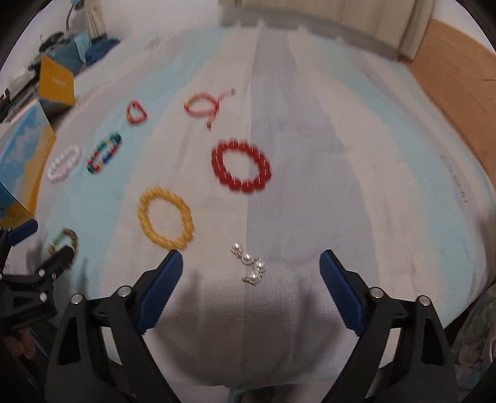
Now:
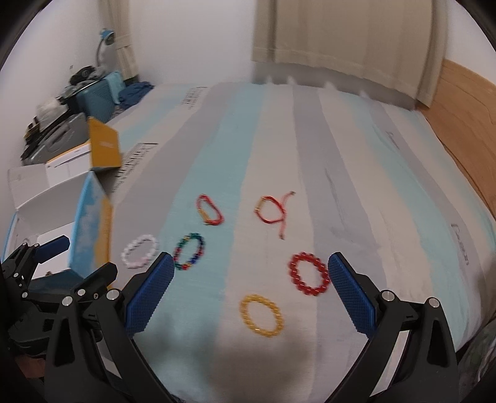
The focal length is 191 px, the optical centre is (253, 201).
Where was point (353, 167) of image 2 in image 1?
[316, 82]
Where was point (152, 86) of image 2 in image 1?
[118, 41]
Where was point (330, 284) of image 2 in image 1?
[271, 179]
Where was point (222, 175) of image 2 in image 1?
[161, 88]
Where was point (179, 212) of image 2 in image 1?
[108, 122]
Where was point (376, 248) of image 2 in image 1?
[343, 148]
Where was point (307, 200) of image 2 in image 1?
[250, 98]
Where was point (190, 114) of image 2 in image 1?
[149, 54]
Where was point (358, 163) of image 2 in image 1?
[323, 80]
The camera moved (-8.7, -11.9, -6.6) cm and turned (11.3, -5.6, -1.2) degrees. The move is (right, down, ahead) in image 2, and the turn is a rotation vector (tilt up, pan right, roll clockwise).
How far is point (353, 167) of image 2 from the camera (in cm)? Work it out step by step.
Same point in image 1: (316, 82)
Lens distortion: too large to triangulate
Depth ≈ 50.0 cm
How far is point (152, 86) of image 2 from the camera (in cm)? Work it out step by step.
Same point in image 1: (118, 41)
Lens distortion: too large to triangulate
Depth ≈ 98.1 cm
